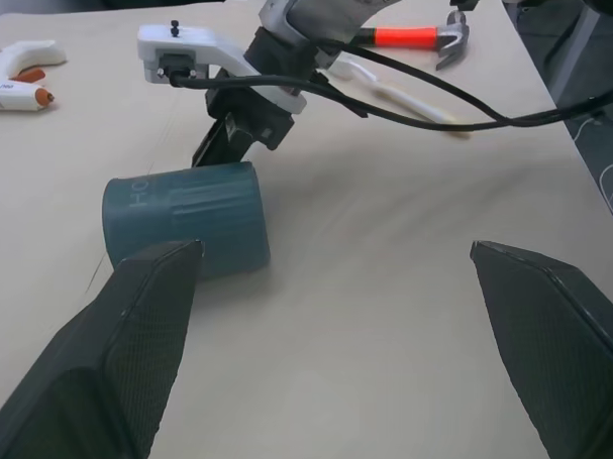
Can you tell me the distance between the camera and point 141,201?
0.254 metres

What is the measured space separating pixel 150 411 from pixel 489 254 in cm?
7.9

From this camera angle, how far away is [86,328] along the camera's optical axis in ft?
0.200

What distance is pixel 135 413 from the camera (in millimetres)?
65

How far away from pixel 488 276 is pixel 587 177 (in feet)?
1.072

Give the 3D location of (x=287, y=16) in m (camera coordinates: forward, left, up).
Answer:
(0.268, 0.013, 0.144)

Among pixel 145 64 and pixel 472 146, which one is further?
pixel 472 146

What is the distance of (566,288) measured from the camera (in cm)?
6.9

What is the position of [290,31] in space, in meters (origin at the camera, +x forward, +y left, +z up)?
(0.272, 0.011, 0.135)

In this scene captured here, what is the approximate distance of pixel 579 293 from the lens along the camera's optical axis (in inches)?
2.68

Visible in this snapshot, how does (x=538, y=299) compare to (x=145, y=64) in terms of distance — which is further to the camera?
(x=145, y=64)

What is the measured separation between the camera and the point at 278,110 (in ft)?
0.970

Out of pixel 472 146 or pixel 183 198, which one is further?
pixel 472 146

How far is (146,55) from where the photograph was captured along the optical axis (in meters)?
0.253

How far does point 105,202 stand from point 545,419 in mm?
255

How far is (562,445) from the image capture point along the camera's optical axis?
67mm

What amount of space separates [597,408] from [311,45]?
0.273 meters
